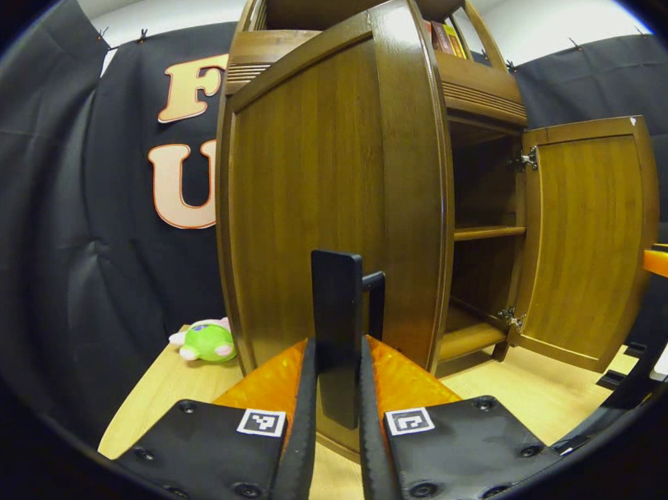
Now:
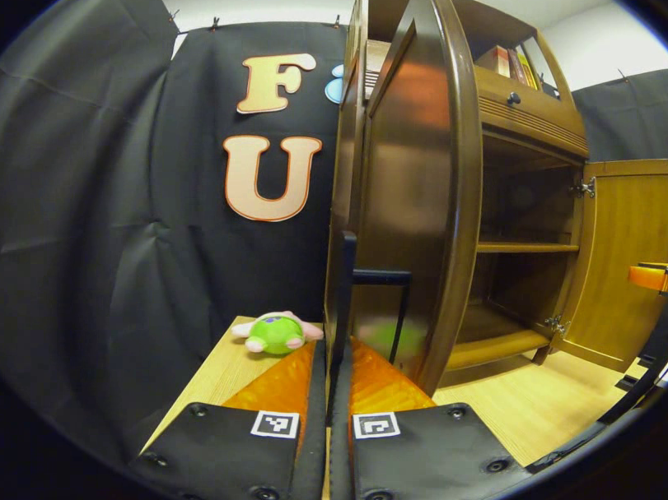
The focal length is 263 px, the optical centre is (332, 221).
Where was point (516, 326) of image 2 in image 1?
[471, 320]
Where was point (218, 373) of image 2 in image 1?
[157, 384]
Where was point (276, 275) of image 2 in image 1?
[213, 282]
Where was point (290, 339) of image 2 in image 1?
[219, 346]
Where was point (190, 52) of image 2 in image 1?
[119, 67]
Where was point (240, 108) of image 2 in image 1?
[161, 117]
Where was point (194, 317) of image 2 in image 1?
[147, 329]
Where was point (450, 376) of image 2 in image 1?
hidden
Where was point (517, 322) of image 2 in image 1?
[473, 315]
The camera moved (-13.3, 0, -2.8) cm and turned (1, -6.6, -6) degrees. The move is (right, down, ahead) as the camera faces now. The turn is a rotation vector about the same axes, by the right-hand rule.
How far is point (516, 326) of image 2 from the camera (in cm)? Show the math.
Same point in image 1: (471, 320)
Lens distortion: too large to triangulate
Depth by eye ≈ 53.5 cm
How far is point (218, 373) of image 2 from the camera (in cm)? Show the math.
Same point in image 1: (157, 384)
Lens distortion: too large to triangulate
Depth by eye ≈ 43.0 cm
